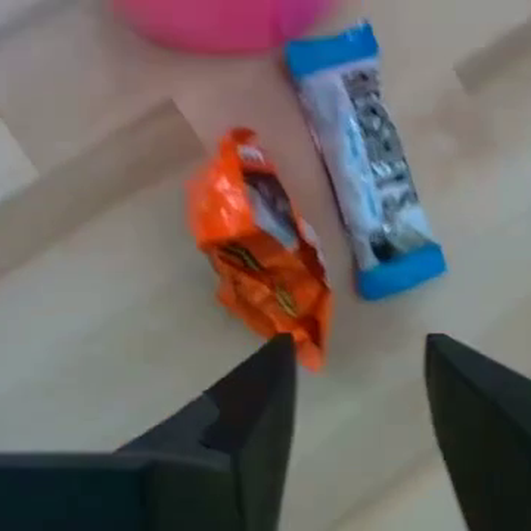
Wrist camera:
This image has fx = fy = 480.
The blue-and-white bar lies ahead of the gripper tips, along the gripper axis, by 7.4cm.
The arm's lateral step to align the jaws with the orange candy is 2.8cm to the left.
The depth of the orange candy is 14.6cm.
In tool coordinates, the vertical delta from the gripper's pointing axis to the blue-and-white bar is 3.5cm up.
Measured in the wrist cam image, the orange candy's vertical distance from the end effector's aim line is 1.2cm up.
The side-to-side move that centers the gripper on the blue-and-white bar is 0.7cm to the right.
